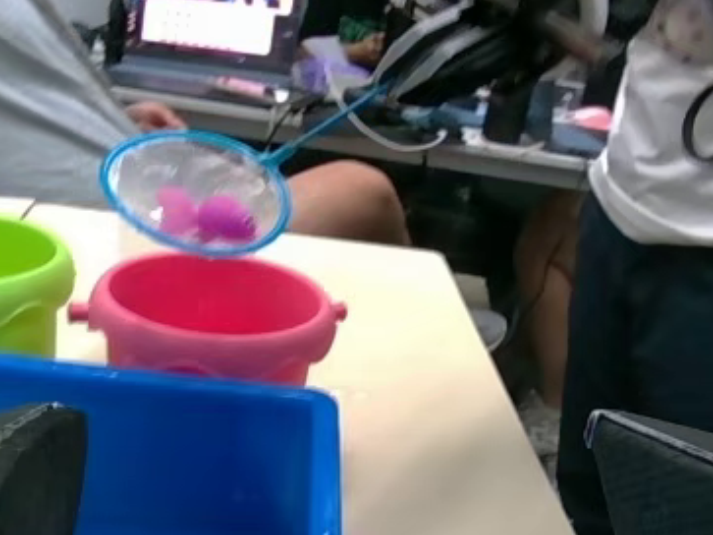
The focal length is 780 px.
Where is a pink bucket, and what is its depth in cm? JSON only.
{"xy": [230, 317], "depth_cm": 41.4}
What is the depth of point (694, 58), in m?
0.379
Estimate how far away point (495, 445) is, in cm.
47.4
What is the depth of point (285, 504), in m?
0.326
